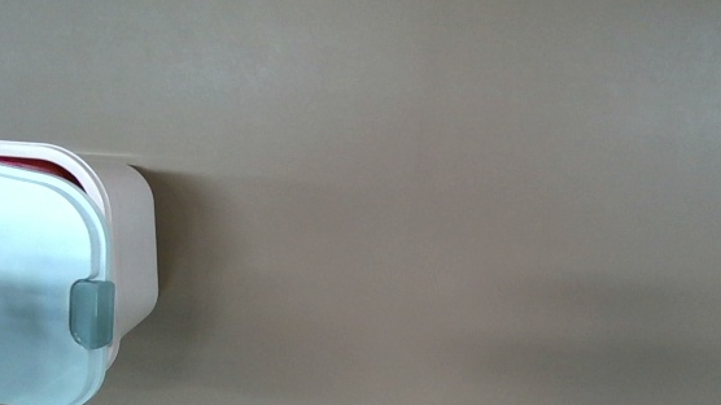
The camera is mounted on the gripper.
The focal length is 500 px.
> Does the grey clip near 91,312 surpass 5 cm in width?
No
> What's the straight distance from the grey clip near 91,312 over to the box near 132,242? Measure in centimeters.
~9.7 cm
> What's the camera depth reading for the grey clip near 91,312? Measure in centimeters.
~45.1 cm
